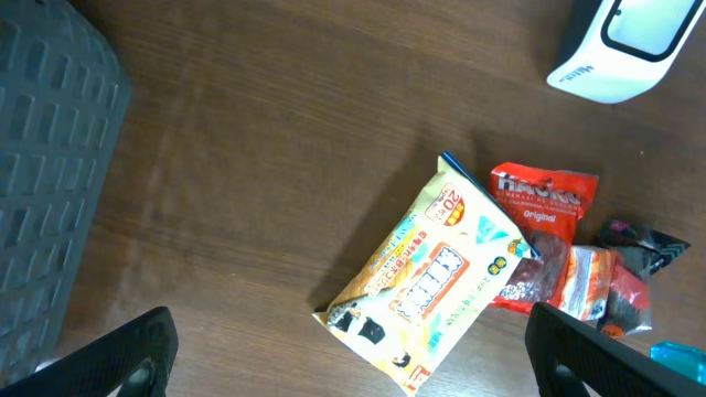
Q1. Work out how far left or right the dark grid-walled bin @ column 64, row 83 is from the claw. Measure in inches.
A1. Seen from the wrist camera, the dark grid-walled bin @ column 64, row 83 is offset from the fingertips by 7.6 in left.

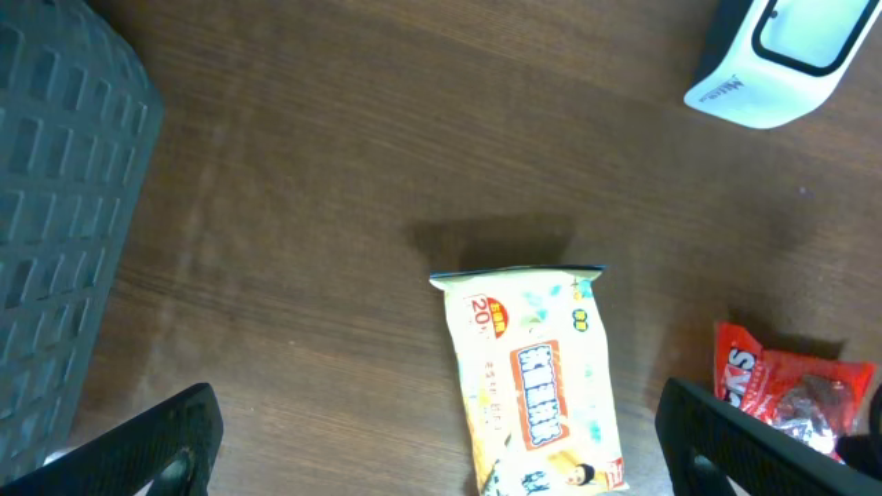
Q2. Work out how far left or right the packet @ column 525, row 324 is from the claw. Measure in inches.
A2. Seen from the wrist camera, the packet @ column 525, row 324 is offset from the fingertips by 2.5 in right.

